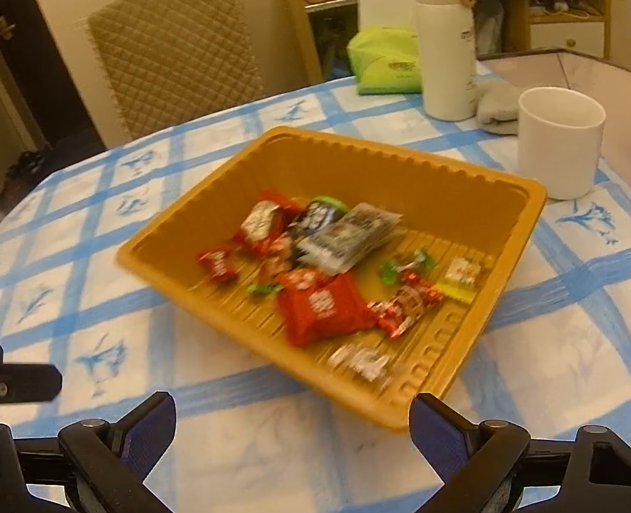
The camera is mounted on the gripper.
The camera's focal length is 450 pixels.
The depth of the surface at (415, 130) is 52.1 centimetres.
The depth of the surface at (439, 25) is 44.6 centimetres.
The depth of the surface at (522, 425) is 24.7 centimetres.
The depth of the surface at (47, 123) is 284.7 centimetres.
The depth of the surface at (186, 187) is 53.0 centimetres.
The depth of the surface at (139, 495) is 6.2 centimetres.
